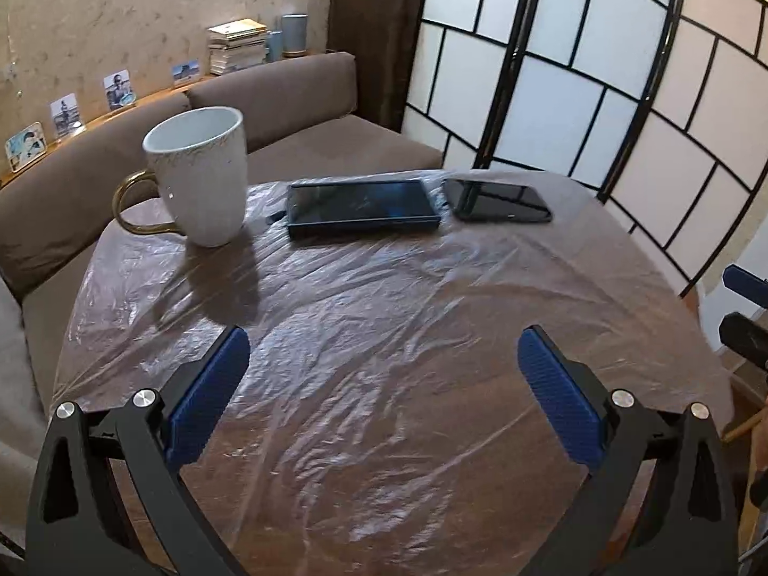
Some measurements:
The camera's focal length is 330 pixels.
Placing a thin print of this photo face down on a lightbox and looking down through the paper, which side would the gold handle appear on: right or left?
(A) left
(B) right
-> B
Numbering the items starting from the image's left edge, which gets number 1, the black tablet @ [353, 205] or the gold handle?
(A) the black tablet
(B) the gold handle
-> B
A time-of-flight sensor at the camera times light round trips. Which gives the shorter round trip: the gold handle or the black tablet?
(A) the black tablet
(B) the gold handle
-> B
